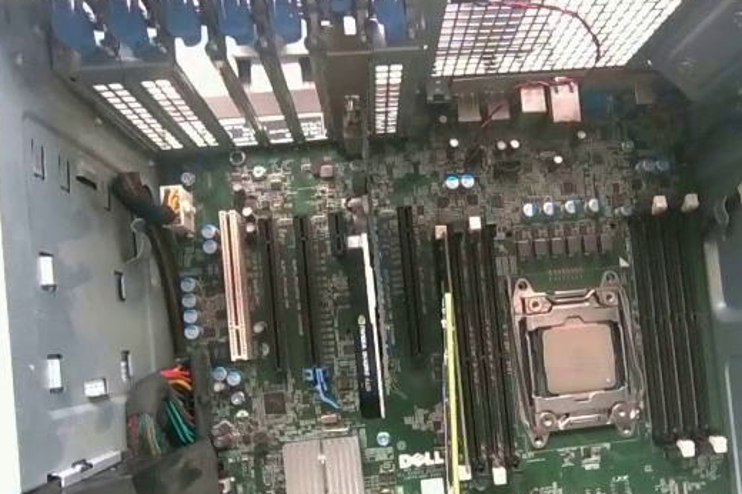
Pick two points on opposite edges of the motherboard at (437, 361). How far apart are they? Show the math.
Physical size ≈ 31.1 cm
Edge pixels: (201, 387), (709, 333)
Apparent size = √((709 − 201)² + (387 − 333)²) = 511 px
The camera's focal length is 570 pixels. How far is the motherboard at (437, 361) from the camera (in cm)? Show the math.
Distance = focal length × physical size ÷ apparent size = 570 × 31.1 ÷ 511 = 34.7 cm
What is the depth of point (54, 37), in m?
0.221
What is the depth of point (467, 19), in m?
0.252
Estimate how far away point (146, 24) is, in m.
0.218
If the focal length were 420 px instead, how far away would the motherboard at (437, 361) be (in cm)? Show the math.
Distance = focal length × physical size ÷ apparent size = 420 × 31.1 ÷ 511 = 25.6 cm
